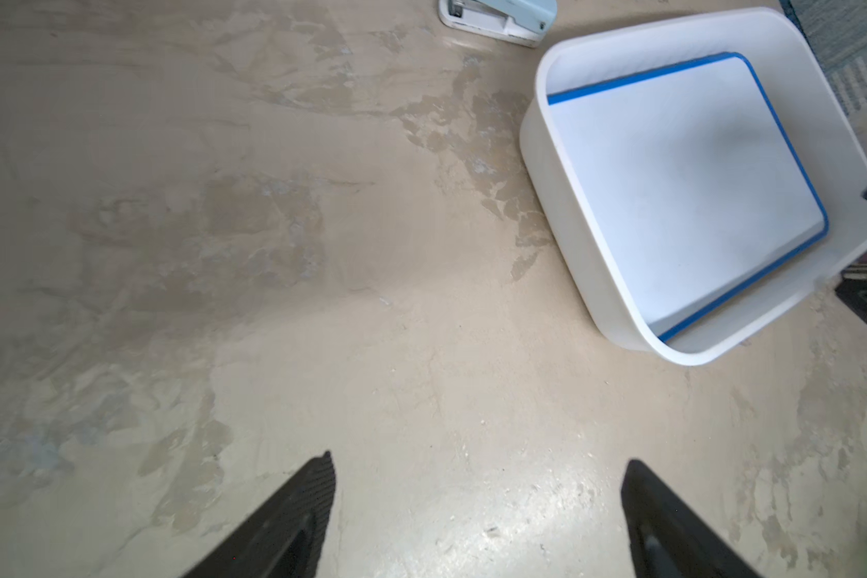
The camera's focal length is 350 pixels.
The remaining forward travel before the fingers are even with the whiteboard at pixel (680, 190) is 272 mm.
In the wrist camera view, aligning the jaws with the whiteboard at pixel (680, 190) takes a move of 194 mm to the right and 11 mm up.
